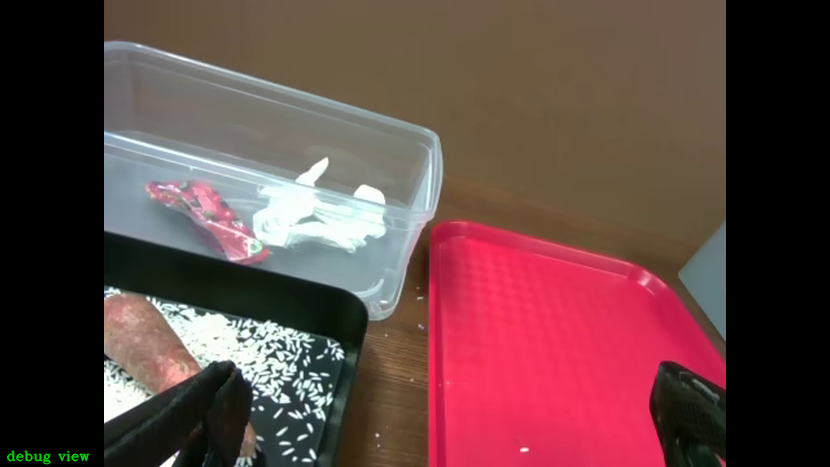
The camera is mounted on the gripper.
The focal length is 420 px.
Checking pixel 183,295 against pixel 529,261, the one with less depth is pixel 183,295.
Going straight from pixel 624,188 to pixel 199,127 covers 22 in.
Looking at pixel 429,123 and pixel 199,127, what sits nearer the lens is pixel 199,127.
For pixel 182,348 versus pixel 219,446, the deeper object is pixel 182,348.
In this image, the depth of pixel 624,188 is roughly 24 in.
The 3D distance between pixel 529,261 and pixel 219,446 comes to 16 in.
